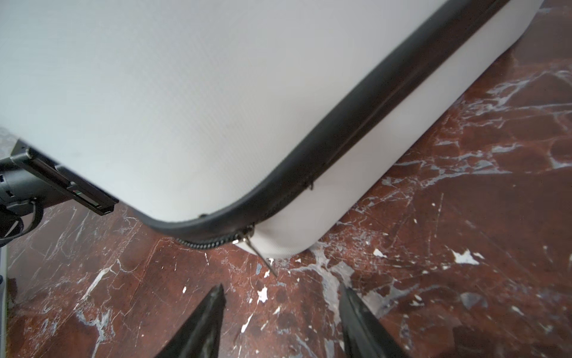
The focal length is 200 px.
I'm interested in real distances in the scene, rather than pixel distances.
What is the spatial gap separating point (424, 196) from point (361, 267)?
73mm

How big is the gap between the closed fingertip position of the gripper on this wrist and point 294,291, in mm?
71

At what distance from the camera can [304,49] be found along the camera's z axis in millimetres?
68

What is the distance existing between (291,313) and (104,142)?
0.149 m

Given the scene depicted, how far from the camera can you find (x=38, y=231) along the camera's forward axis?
1.232 ft

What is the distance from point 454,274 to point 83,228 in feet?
1.530

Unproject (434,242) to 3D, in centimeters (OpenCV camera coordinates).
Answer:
(10.9, 4.1, 14.1)

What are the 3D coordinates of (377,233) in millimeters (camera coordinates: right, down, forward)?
(78, 39, 157)

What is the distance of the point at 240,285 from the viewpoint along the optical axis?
0.175 metres

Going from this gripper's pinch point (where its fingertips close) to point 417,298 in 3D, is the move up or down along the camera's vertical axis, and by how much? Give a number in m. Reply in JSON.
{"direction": "down", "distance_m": 0.020}

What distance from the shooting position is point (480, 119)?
0.176m

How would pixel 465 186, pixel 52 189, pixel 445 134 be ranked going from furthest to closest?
pixel 52 189, pixel 445 134, pixel 465 186

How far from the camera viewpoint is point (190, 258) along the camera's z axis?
212 millimetres

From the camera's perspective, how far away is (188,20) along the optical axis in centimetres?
5.3

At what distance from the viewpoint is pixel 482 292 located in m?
0.119

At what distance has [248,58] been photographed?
0.062 m

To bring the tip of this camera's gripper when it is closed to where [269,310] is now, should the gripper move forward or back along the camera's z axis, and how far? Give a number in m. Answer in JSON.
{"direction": "forward", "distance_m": 0.062}

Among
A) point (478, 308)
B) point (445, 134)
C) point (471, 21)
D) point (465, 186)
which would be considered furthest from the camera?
point (445, 134)

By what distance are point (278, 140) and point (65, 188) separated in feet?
0.812

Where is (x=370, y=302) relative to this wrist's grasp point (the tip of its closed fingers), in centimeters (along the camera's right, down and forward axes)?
(6.3, 2.6, 4.2)

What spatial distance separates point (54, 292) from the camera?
0.265 meters

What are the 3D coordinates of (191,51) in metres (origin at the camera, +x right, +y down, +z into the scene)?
(-0.024, -0.033, 0.056)

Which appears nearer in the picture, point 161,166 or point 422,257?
point 161,166

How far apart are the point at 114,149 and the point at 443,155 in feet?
0.722

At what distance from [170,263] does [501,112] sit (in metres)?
0.340

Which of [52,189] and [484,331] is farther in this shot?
[52,189]
